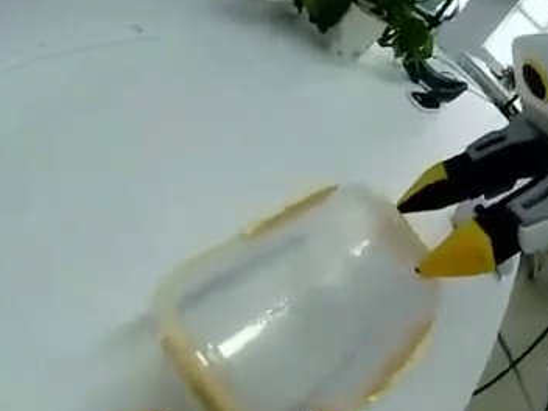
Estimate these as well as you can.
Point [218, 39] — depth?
43.4 centimeters
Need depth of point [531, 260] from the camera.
224.4 centimeters
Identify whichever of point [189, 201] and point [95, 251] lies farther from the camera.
point [189, 201]
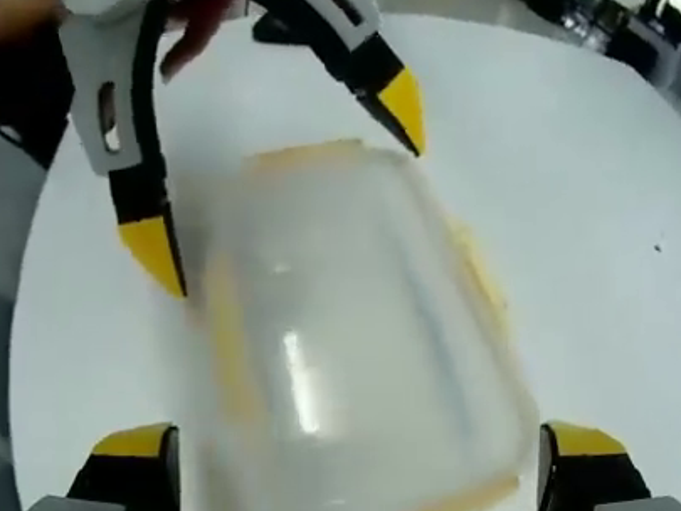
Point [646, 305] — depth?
23.2 centimeters
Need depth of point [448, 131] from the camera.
31.7 centimeters
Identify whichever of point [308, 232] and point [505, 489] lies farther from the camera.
point [308, 232]
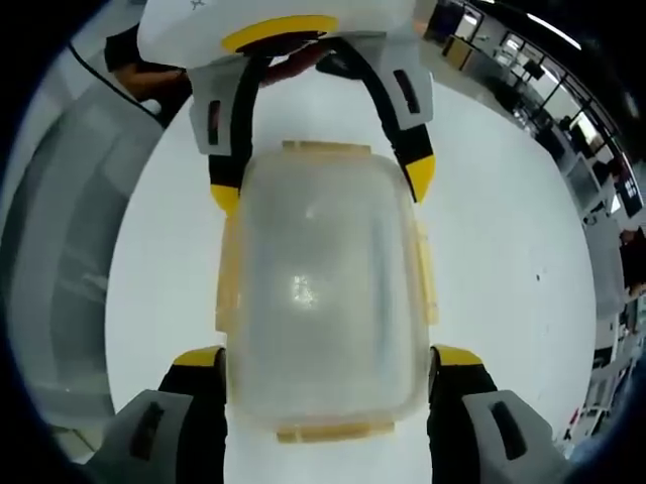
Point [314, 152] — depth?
14.8 centimeters
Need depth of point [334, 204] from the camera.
14.0 centimeters
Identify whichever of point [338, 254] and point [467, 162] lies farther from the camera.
point [467, 162]
